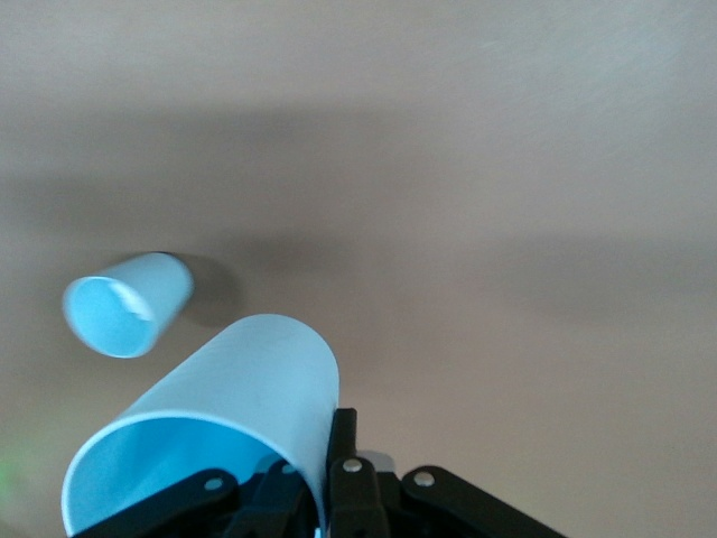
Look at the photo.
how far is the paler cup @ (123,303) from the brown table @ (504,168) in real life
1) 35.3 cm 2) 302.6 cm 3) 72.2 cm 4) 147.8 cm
1

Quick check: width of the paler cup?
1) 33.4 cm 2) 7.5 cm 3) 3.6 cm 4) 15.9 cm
2

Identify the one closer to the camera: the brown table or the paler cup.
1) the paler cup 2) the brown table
2

